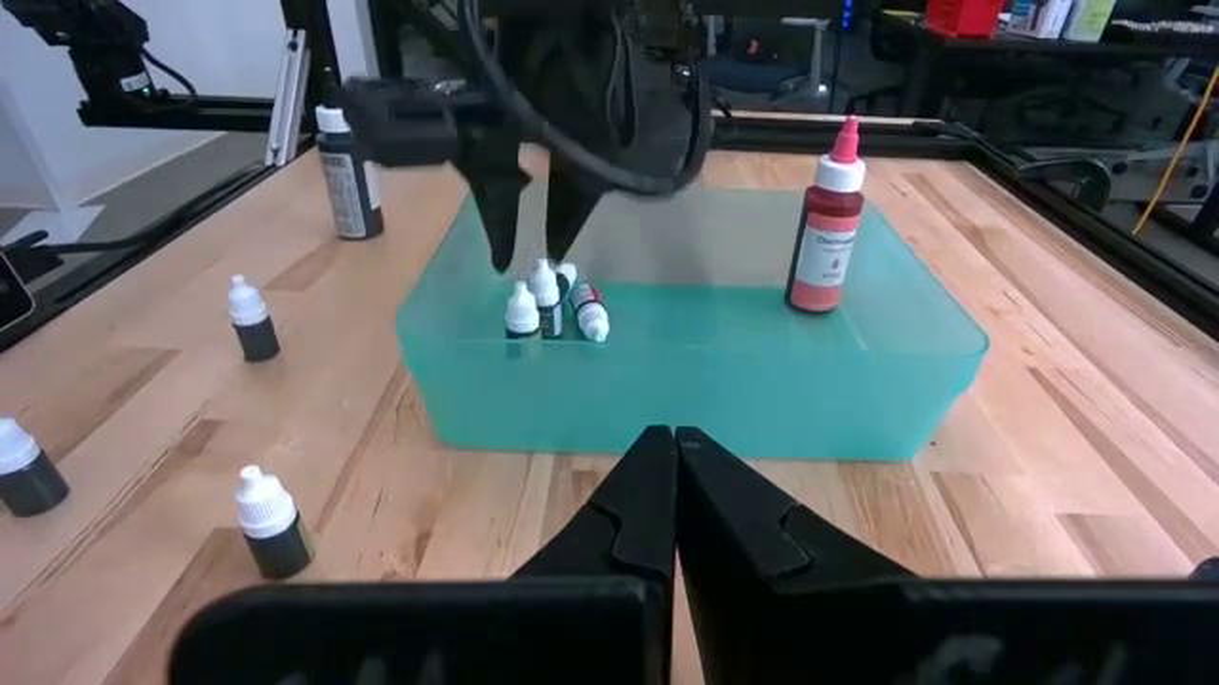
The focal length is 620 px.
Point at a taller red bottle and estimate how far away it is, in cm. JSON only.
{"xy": [827, 217], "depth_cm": 36.4}
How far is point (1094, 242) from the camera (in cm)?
50.5
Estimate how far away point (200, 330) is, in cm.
36.9
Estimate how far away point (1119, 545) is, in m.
0.26
